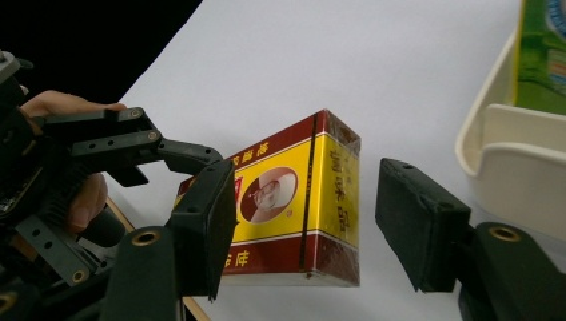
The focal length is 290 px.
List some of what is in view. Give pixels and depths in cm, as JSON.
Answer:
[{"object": "box", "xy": [294, 199], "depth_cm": 11.0}]

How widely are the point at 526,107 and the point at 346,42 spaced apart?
180 mm

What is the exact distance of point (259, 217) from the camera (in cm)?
11.1

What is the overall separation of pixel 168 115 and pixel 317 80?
227 mm

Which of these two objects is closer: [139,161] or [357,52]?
[139,161]

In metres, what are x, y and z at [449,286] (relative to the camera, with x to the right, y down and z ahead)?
(0.042, 0.032, 0.073)

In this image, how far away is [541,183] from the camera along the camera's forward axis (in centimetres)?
11.2

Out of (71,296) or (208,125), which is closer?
(71,296)

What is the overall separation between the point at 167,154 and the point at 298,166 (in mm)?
87

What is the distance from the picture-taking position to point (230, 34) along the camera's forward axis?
0.45 meters

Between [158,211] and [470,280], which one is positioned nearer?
[470,280]

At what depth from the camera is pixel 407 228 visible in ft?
0.26

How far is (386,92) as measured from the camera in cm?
25.1

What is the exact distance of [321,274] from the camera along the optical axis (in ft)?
0.30

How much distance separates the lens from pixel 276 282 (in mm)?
111

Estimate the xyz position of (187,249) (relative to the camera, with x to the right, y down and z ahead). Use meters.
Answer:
(-0.022, 0.021, 0.068)

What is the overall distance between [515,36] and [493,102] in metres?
0.04

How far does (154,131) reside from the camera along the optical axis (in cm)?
16.9
